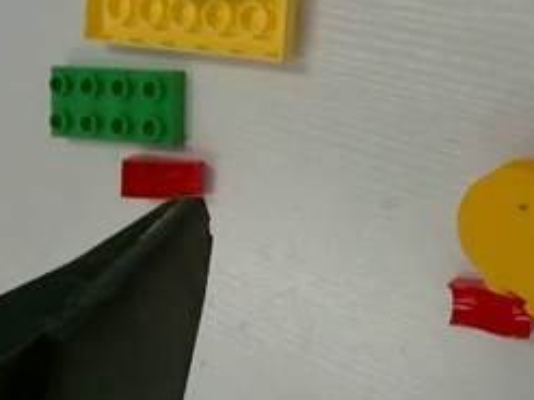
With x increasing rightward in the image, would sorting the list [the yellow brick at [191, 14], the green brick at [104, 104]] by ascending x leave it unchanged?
No

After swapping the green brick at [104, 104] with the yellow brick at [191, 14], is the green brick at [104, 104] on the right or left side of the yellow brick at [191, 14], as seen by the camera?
Right

